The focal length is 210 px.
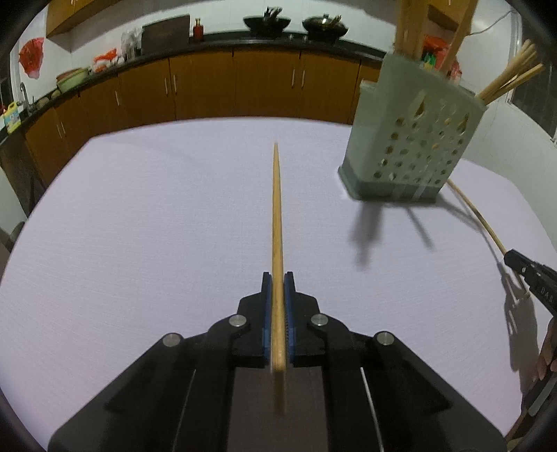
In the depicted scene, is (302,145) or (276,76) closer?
(302,145)

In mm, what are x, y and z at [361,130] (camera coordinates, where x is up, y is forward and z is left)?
(89, 172, -77)

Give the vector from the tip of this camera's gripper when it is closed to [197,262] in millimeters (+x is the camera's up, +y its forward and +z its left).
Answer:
(9, 17, 59)

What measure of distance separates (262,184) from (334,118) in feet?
4.36

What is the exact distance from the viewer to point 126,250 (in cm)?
14.7

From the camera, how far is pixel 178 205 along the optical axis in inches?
7.20

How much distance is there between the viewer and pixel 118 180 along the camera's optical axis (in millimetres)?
204

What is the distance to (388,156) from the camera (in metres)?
0.17

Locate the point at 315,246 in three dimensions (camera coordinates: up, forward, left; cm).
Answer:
(-1.5, 16.4, -2.9)

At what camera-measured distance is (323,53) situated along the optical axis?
92.6 centimetres

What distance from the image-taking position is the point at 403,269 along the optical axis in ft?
0.50

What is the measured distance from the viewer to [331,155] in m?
0.26

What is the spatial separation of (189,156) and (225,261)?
155 millimetres

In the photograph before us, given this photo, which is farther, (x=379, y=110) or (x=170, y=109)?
(x=170, y=109)

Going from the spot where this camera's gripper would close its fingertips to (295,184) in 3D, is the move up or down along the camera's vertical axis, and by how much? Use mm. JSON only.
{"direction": "up", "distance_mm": 78}

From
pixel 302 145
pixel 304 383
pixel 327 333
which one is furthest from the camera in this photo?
pixel 302 145

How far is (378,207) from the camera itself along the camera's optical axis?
0.659 feet

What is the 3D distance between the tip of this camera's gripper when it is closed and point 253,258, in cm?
3.1

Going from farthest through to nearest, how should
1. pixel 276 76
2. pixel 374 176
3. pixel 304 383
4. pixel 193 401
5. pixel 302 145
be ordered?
pixel 276 76, pixel 302 145, pixel 374 176, pixel 304 383, pixel 193 401

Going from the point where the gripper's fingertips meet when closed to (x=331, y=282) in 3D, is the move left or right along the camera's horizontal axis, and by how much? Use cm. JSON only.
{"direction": "right", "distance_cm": 3.8}

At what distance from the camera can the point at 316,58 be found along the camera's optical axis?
37.45 inches

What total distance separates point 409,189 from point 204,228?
21.1 cm

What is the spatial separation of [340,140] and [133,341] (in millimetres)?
331

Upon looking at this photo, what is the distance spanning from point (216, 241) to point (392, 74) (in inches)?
7.38

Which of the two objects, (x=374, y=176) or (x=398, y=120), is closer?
(x=398, y=120)

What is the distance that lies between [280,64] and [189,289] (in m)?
1.29

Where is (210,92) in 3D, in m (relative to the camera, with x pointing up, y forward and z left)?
(0.810, 1.056, 0.405)
